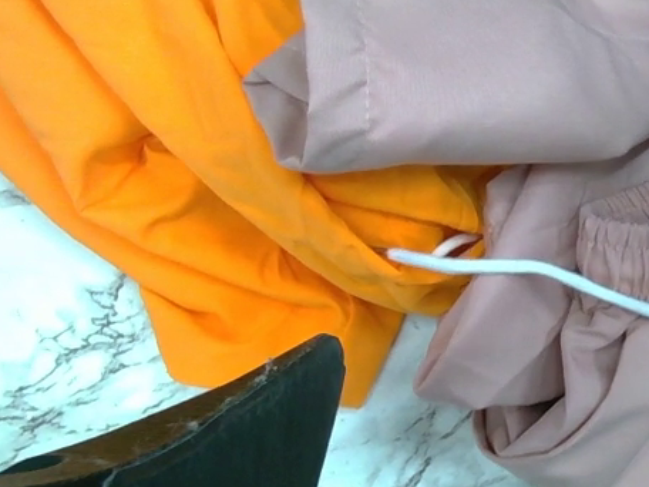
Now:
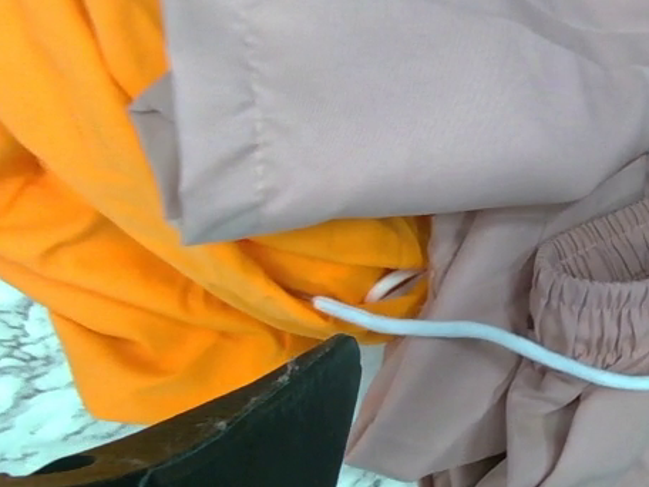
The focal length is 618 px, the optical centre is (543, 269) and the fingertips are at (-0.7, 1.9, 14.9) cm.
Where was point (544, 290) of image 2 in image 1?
[590, 235]
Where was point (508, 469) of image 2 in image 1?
[566, 398]
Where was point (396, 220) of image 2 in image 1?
[458, 182]
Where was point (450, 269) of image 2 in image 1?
[506, 224]
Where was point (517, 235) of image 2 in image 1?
[563, 194]
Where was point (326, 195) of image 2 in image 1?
[418, 128]
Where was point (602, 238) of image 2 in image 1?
[634, 205]
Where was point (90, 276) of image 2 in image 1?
[182, 251]
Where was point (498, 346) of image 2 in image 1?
[554, 281]
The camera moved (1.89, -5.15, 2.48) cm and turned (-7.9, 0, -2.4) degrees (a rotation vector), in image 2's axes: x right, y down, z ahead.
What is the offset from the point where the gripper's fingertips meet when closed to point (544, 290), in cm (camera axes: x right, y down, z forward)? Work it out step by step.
Same point in image 1: (590, 235)
Lens distortion: small
With the camera's turn undone = (590, 235) rotated by (7.9, 0, 2.4) degrees = (594, 150)
Disparity in y = 150 - 290 = -140 px
Pixels from centre = 150 - 269 = -119 px
Depth = (focal length × move down - pixels from centre × move ahead) / disparity = (618 × (-5.15) - (-119) × 2.48) / (-140) = (-3182.7 - (-295.12)) / (-140) = -2887.58 / (-140) = 20.6 cm
Right of the camera = (x - centre x) × depth / focal length = (544 - 543) × 20.6 / 618 = 0.0 cm
Down from the camera = (y - centre y) × depth / focal length = (290 - 269) × 20.6 / 618 = 0.7 cm
From the fingertips = (right, down, depth) - fingertips = (0.0, 0.7, 20.6) - (-0.7, 1.9, 14.9) = (0.7, -1.2, 5.7) cm
Is that point where the fingertips would close? no
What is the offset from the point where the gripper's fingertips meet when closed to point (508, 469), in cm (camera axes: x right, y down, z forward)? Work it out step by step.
Same point in image 1: (566, 398)
Lens distortion: small
With the camera's turn undone = (566, 398) rotated by (7.9, 0, 2.4) degrees = (562, 312)
Disparity in y = 312 - 469 = -157 px
Pixels from centre = 312 - 269 = 43 px
Depth = (focal length × move down - pixels from centre × move ahead) / disparity = (618 × (-5.15) - 43 × 2.48) / (-157) = (-3182.7 - 106.64) / (-157) = -3289.34 / (-157) = 21.0 cm
Right of the camera = (x - centre x) × depth / focal length = (508 - 543) × 21.0 / 618 = -1.2 cm
Down from the camera = (y - centre y) × depth / focal length = (469 - 269) × 21.0 / 618 = 6.8 cm
From the fingertips = (right, down, depth) - fingertips = (-1.2, 6.8, 21.0) - (-0.7, 1.9, 14.9) = (-0.5, 4.9, 6.1) cm
Is that point where the fingertips would close? no
